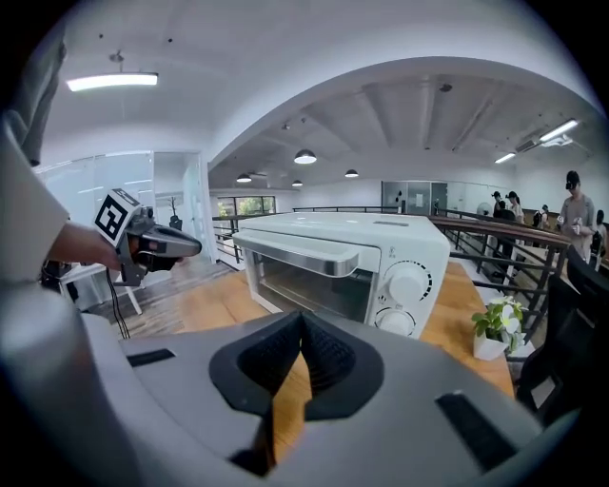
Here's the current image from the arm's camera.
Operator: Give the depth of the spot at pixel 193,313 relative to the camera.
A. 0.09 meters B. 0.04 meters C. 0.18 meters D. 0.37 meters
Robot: D. 0.37 meters
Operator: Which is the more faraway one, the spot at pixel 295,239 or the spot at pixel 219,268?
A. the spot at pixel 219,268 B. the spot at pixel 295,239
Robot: A. the spot at pixel 219,268
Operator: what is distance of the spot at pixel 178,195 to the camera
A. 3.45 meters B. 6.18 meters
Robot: A. 3.45 meters
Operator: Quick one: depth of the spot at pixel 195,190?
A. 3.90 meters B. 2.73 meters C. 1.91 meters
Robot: B. 2.73 meters
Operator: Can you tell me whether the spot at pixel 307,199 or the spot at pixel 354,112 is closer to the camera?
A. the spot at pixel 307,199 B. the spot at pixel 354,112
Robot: B. the spot at pixel 354,112
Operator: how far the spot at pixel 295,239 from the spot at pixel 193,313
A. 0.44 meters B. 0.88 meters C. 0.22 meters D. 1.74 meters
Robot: A. 0.44 meters
